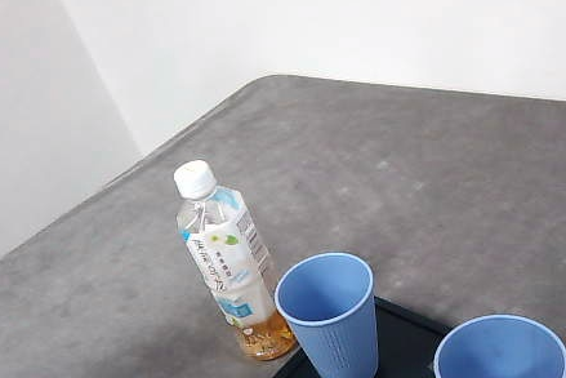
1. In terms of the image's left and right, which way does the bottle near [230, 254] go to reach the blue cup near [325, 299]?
right
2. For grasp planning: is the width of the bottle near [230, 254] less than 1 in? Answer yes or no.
no
